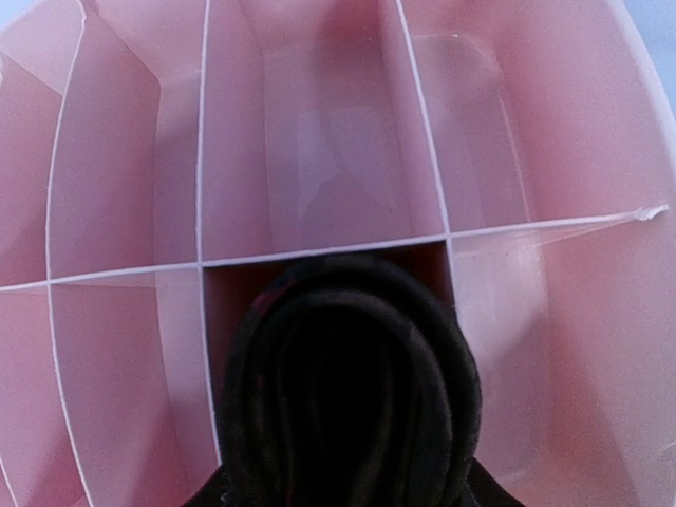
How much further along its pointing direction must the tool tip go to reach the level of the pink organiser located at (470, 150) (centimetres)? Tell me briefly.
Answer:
Close to 9.2 cm.
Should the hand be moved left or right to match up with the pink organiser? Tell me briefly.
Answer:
Right, no doubt.
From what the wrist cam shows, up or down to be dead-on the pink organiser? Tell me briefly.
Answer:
Looks like up.
